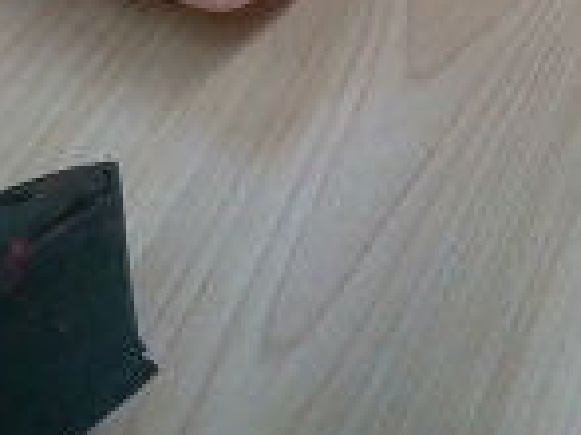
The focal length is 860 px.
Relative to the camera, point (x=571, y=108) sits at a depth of 15 cm.
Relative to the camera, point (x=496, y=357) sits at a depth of 13 cm.
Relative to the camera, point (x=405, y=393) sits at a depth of 13 cm.
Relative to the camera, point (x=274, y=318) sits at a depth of 14 cm.
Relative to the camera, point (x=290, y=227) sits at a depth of 15 cm.
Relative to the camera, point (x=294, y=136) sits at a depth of 16 cm.
